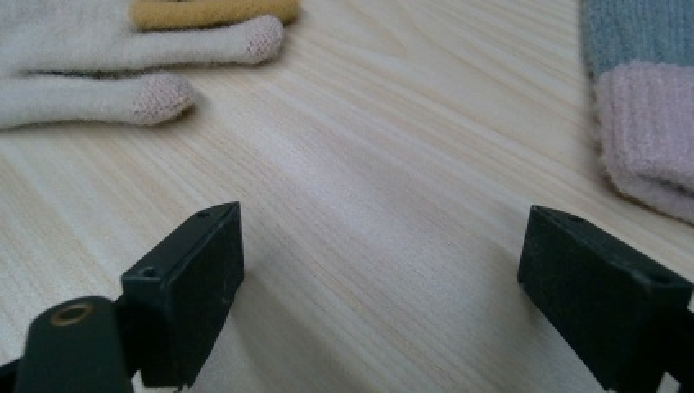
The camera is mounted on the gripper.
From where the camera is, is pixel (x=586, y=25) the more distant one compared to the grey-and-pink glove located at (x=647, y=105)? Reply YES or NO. YES
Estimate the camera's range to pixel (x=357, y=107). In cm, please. 13.4
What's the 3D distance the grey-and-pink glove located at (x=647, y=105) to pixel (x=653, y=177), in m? 0.026
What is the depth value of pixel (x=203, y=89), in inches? 5.4
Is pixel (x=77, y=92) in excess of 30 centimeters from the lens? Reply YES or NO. NO
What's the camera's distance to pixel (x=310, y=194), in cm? 11.6
